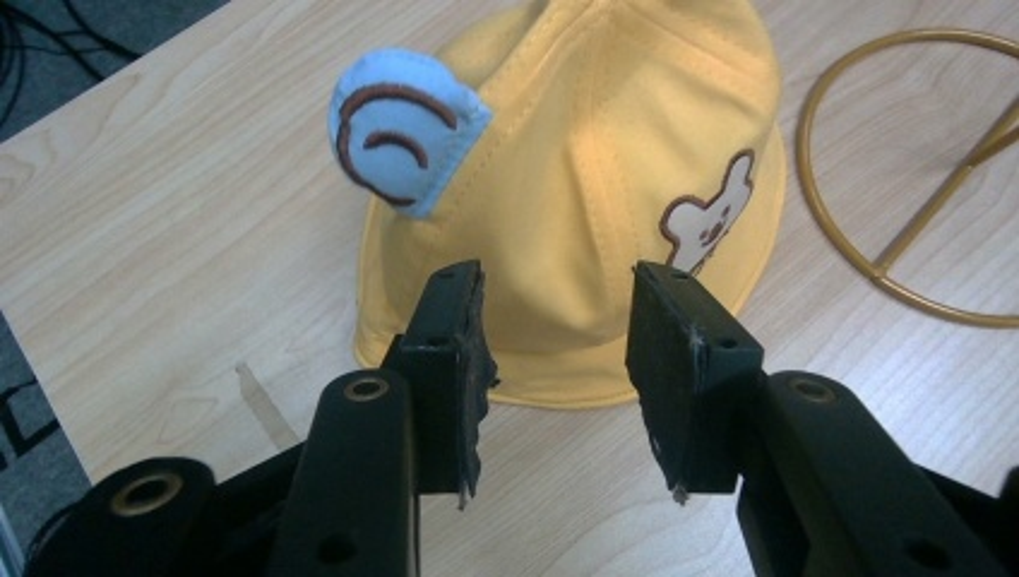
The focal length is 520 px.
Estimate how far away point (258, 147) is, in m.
0.277
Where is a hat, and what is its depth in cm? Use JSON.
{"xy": [563, 152], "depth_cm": 15.3}
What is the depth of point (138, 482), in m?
0.058
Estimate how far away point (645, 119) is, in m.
0.155
